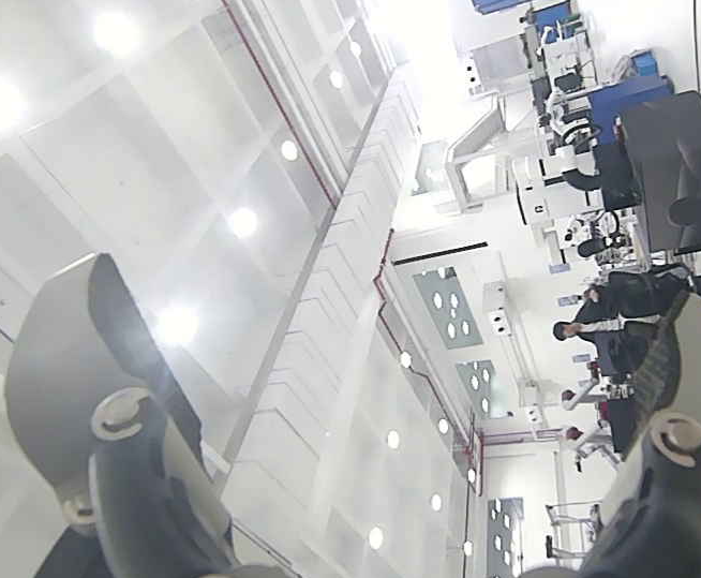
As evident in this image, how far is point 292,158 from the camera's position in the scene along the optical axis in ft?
19.989

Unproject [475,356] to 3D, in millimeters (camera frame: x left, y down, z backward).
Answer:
(-1927, 1045, -7829)

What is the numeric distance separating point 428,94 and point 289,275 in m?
3.842

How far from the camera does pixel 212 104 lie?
5.269 m

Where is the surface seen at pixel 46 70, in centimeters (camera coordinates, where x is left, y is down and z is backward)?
(216.1, -155.5, -375.7)

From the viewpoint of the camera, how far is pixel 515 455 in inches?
305.36

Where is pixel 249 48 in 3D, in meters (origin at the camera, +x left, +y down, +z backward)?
(1.100, -2.602, -5.582)

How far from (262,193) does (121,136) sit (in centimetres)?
174.6

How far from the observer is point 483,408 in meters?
8.078

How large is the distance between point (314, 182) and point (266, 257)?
3.980 feet

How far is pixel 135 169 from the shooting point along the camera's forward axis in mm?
4359

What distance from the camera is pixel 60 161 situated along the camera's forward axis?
3734 millimetres

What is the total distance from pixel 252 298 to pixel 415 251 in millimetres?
2820

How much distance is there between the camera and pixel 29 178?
139.00 inches

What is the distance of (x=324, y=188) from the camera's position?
634.6cm

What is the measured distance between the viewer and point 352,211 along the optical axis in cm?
623.8
